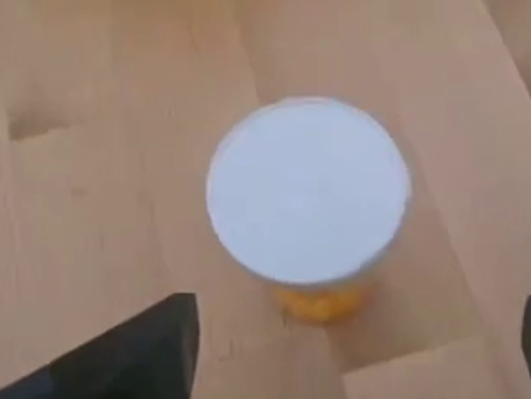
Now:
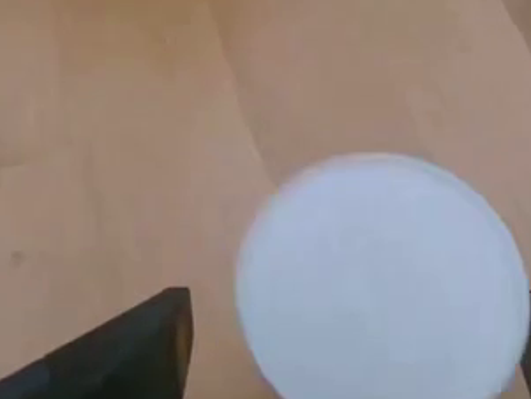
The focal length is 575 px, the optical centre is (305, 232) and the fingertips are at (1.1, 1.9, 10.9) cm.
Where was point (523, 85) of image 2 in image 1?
[489, 61]
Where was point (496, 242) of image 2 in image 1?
[396, 176]
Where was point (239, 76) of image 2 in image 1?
[252, 56]
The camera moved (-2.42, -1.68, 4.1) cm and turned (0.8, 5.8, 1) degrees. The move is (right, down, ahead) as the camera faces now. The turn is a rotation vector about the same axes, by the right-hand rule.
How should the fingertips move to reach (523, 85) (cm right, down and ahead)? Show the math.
Match in image 1: (489, 61)
Lens distortion: small
Without the rotation = (489, 61) rotated by (-0.8, -5.8, -1) degrees = (423, 71)
Parallax in x = 423 - 523 = -100 px
Pixels from centre = 423 - 305 = 118 px
Depth = (focal length * move right - pixels from centre * move ahead) / parallax = (575 * (-2.42) - 118 * 4.1) / (-100) = (-1391.5 - 483.8) / (-100) = -1875.3 / (-100) = 18.8 cm
Right of the camera = (x - centre x) * depth / focal length = (523 - 305) * 18.8 / 575 = 7.1 cm
Down from the camera = (y - centre y) * depth / focal length = (85 - 232) * 18.8 / 575 = -4.8 cm
From the fingertips = (right, down, depth) - fingertips = (7.1, -4.8, 18.8) - (1.1, 1.9, 10.9) = (6.0, -6.7, 7.9) cm
Between the fingers? no
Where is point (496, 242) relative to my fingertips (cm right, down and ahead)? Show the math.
Match in image 1: (396, 176)
Lens distortion: small
Without the rotation = (396, 176) rotated by (-0.8, -5.8, -1) degrees = (336, 184)
Parallax in x = 336 - 496 = -160 px
Pixels from centre = 336 - 305 = 31 px
Depth = (focal length * move right - pixels from centre * move ahead) / parallax = (575 * (-2.42) - 31 * 4.1) / (-160) = (-1391.5 - 127.1) / (-160) = -1518.6 / (-160) = 9.5 cm
Right of the camera = (x - centre x) * depth / focal length = (496 - 305) * 9.5 / 575 = 3.2 cm
Down from the camera = (y - centre y) * depth / focal length = (242 - 232) * 9.5 / 575 = 0.2 cm
From the fingertips = (right, down, depth) - fingertips = (3.2, 0.2, 9.5) - (1.1, 1.9, 10.9) = (2.1, -1.7, -1.4) cm
Between the fingers? no
